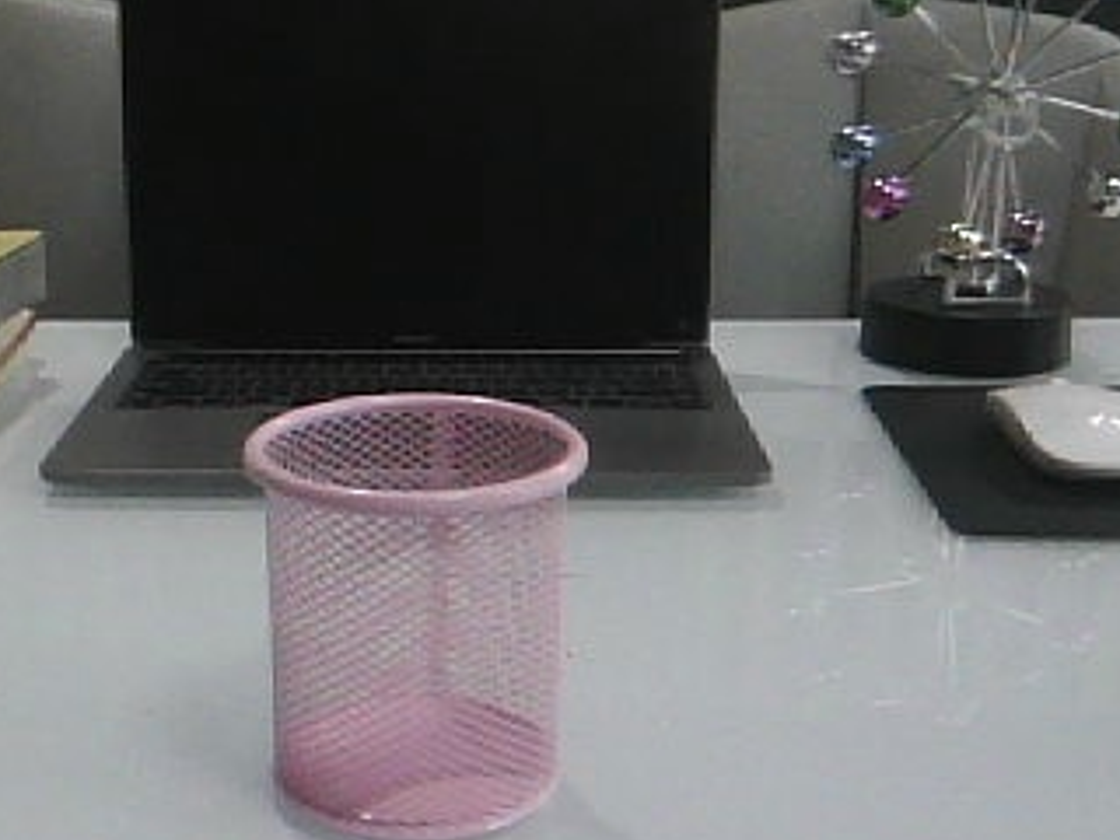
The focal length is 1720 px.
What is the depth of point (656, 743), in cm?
51.2
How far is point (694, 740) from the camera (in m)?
0.515
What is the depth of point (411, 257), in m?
0.887
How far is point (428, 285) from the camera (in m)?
0.889
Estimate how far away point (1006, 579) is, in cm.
63.0
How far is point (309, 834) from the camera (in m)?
0.462
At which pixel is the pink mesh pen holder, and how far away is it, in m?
(418, 540), 0.419 m
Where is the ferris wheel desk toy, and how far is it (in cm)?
(953, 250), 88.3 cm
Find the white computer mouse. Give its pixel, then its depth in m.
(1076, 428), 0.707 m
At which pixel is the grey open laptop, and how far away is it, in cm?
(484, 166), 87.2 cm
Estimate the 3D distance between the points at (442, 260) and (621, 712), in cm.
42.0
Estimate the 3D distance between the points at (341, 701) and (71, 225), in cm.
89.2
